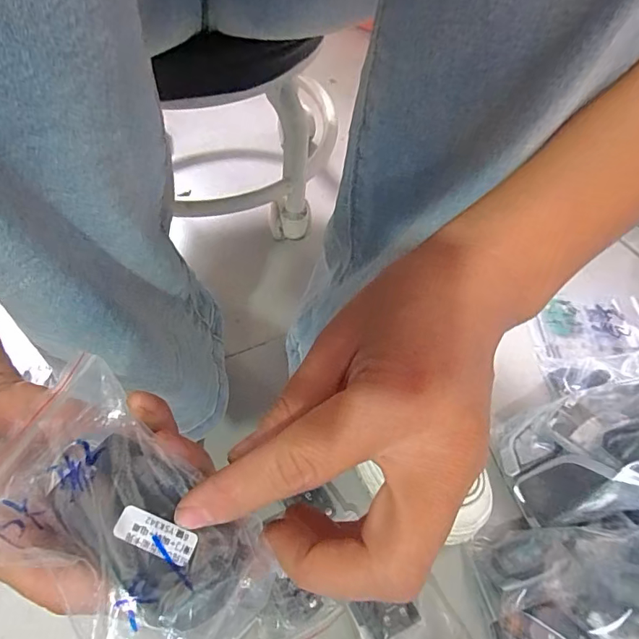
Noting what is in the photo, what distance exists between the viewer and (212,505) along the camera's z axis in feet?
0.403

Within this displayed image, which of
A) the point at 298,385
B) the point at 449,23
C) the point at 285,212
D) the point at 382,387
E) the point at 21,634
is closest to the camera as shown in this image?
the point at 382,387

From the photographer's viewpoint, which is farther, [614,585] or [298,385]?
[614,585]

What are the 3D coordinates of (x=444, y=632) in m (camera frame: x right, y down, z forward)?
(0.091, 0.233, 0.323)

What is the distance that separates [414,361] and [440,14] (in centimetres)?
13.1

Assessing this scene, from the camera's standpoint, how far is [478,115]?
20.7 centimetres

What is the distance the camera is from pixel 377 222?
0.275 m

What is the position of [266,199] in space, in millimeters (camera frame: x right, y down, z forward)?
(-61, -125, 507)

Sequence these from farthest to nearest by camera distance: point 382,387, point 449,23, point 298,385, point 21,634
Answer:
point 21,634, point 449,23, point 298,385, point 382,387

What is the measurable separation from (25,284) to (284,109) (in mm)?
355

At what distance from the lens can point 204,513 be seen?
0.405 ft

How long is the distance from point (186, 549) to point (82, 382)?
7.5 centimetres

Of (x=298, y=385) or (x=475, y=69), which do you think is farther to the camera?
(x=475, y=69)

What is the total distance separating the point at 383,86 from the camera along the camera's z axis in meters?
0.214

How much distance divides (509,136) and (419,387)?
4.64 inches

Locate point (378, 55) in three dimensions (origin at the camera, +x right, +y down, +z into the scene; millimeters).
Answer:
(22, -107, 210)

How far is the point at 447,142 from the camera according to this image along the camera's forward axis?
0.219 m

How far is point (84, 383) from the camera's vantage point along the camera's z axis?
6.26 inches

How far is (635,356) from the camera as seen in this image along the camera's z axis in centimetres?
45.4

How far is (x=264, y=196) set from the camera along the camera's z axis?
506 millimetres

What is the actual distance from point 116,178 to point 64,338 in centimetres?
7.4

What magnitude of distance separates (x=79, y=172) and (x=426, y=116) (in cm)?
14.3

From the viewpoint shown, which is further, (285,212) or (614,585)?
(285,212)
